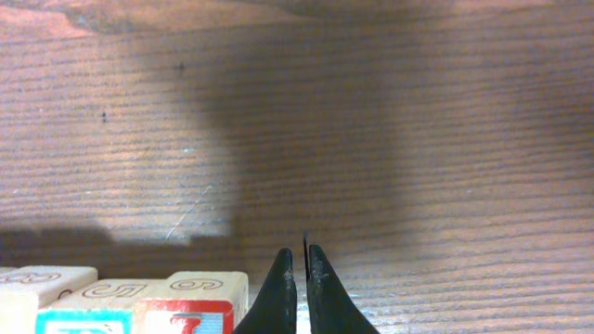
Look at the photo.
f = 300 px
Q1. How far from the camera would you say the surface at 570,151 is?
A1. 12.5 cm

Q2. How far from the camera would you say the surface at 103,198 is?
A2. 12.2 cm

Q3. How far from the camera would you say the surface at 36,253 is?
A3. 12.0 cm

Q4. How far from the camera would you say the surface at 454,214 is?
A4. 12.3 cm

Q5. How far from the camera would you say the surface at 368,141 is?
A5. 12.5 cm

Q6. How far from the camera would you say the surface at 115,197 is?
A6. 12.2 cm

